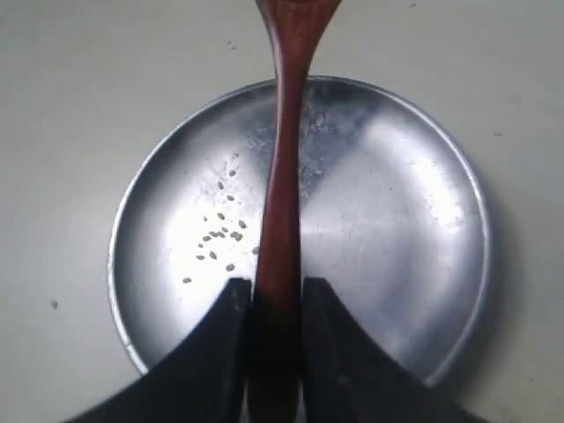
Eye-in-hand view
> What's the distance to the point at (402, 360) from the camera position? Answer in a sentence.
From where the picture was taken, the point at (402, 360) is about 195 millimeters away.
> What's the distance to the point at (97, 153) from the camera position? Answer in a sentence.
From where the picture was taken, the point at (97, 153) is about 306 millimeters away.
> What's the distance to the point at (381, 68) from the camera position? Answer in a sentence.
From where the picture was taken, the point at (381, 68) is about 297 millimeters away.
> What's the distance to the point at (495, 125) from the camera position? Answer in a sentence.
From where the picture was taken, the point at (495, 125) is about 257 millimeters away.
> What's the distance to the point at (337, 384) from the camera position? Answer in a sentence.
From where the picture was taken, the point at (337, 384) is about 70 millimeters away.
> What's the distance to the point at (232, 122) from the camera position? Answer in a sentence.
From where the picture was taken, the point at (232, 122) is about 281 millimeters away.
